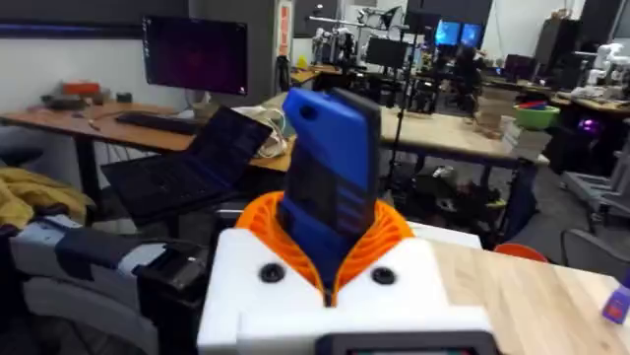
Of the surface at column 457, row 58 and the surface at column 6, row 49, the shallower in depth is the surface at column 6, row 49.
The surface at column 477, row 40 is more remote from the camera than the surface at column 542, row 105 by 3.29 m.
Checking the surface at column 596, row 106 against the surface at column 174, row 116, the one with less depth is the surface at column 174, row 116.
